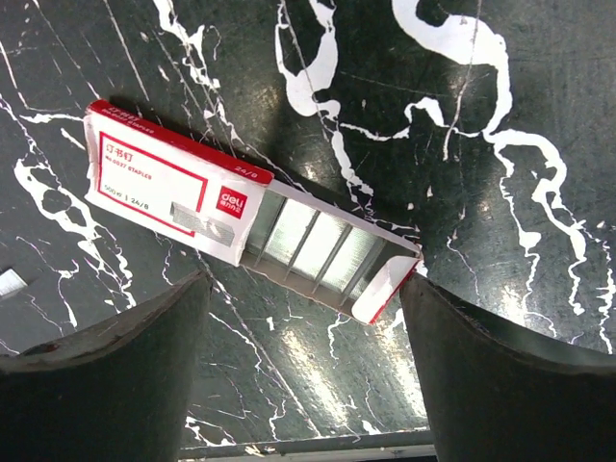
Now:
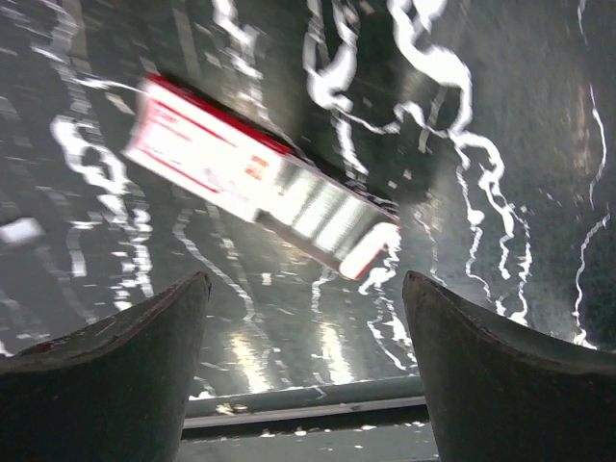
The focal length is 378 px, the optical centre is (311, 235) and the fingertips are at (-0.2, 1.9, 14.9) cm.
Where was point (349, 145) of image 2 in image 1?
[347, 161]
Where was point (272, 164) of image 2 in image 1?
[249, 195]
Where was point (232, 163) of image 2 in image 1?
[202, 199]
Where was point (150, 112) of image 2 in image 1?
[100, 147]
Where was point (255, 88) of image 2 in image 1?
[220, 103]
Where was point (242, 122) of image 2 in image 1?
[207, 147]
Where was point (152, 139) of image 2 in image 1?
[109, 179]
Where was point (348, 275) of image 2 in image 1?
[363, 320]
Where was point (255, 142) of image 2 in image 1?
[224, 171]
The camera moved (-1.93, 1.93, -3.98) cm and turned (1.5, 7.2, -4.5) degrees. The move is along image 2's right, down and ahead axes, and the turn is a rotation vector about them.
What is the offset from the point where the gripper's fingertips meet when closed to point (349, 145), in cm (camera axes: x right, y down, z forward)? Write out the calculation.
In image 1: (347, 161)
Lens distortion: small
Without the rotation = (347, 161) rotated by (-1.5, -7.2, 4.5) degrees = (305, 173)
Shift in x = 305 - 349 = -44 px
Pixels from centre = 305 - 311 = -6 px
Depth = (focal length * move right - pixels from centre * move ahead) / shift = (378 * (-1.93) - (-6) * (-3.98)) / (-44) = (-729.54 - 23.88) / (-44) = -753.42 / (-44) = 17.1 cm
Right of the camera = (x - centre x) * depth / focal length = (349 - 311) * 17.1 / 378 = 1.7 cm
Down from the camera = (y - centre y) * depth / focal length = (145 - 235) * 17.1 / 378 = -4.1 cm
Offset = (right, down, depth) - fingertips = (1.7, -4.1, 17.1) - (-0.2, 1.9, 14.9) = (1.9, -6.0, 2.2) cm
Is that point where the fingertips would close? no
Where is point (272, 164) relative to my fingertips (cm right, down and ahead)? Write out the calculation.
In image 1: (249, 195)
Lens distortion: small
Without the rotation = (249, 195) rotated by (-1.5, -7.2, 4.5) degrees = (202, 197)
Shift in x = 202 - 272 = -70 px
Pixels from centre = 202 - 311 = -109 px
Depth = (focal length * move right - pixels from centre * move ahead) / shift = (378 * (-1.93) - (-109) * (-3.98)) / (-70) = (-729.54 - 433.82) / (-70) = -1163.36 / (-70) = 16.6 cm
Right of the camera = (x - centre x) * depth / focal length = (272 - 311) * 16.6 / 378 = -1.7 cm
Down from the camera = (y - centre y) * depth / focal length = (164 - 235) * 16.6 / 378 = -3.1 cm
Offset = (right, down, depth) - fingertips = (-1.7, -3.1, 16.6) - (-0.2, 1.9, 14.9) = (-1.5, -5.0, 1.7) cm
Is that point where the fingertips would close? no
